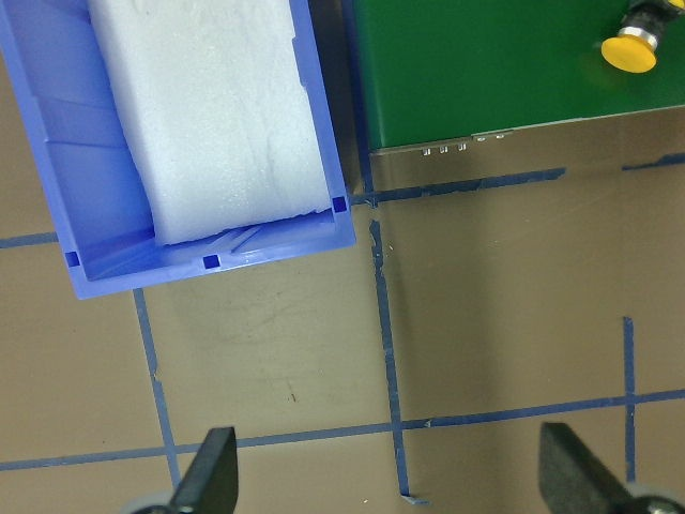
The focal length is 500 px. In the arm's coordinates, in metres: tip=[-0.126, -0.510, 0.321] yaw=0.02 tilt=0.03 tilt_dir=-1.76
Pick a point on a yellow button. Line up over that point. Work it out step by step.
Yellow button: at (626, 53)
Where the gripper would land: (362, 268)
Offset right in the picture ≈ 0.191 m
Offset up in the picture ≈ 0.171 m
Picture right, in the arm's axes = (cos(yaw), sin(yaw)) = (cos(0.02), sin(0.02)) = (1.000, 0.020)
Picture up, in the arm's axes = (-sin(yaw), cos(yaw)) = (-0.020, 1.000)
Move = offset right · picture right + offset up · picture up = 0.191 · (1.000, 0.020) + 0.171 · (-0.020, 1.000) = (0.188, 0.175) m
Goal = tip + move = (-0.126, -0.510) + (0.188, 0.175) = (0.062, -0.335) m
Distance to move = √(0.188² + 0.175²) = 0.257 m
Already lined up (within 0.02 m)? 0.257 ≥ 0.02, so no
